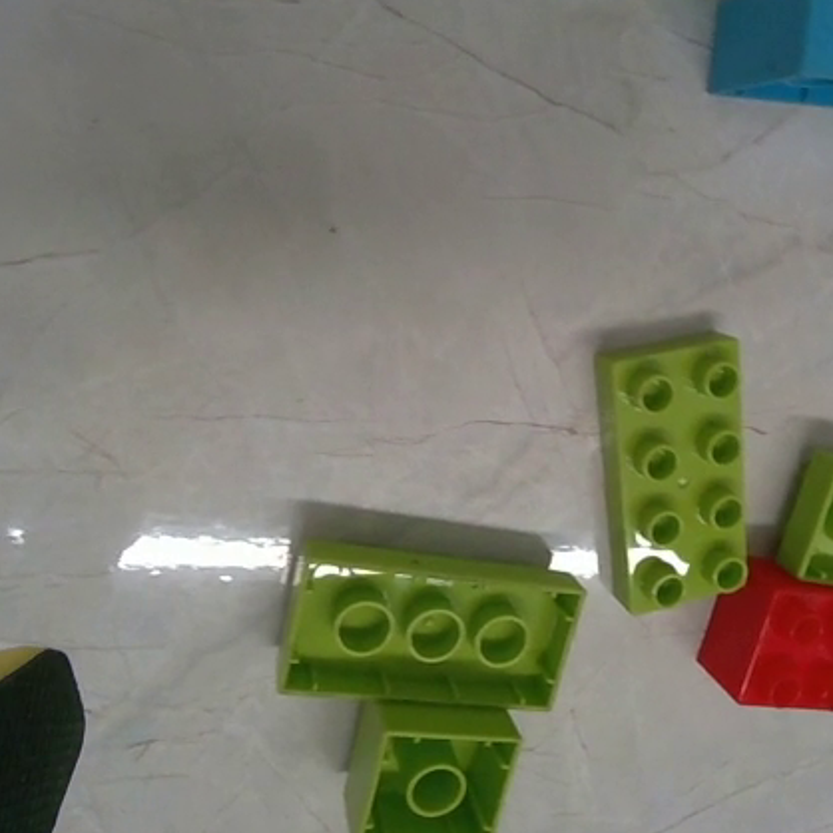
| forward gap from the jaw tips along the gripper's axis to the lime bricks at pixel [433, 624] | 0.07 m |
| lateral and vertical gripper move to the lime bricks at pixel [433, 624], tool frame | left 0.01 m; down 0.05 m |
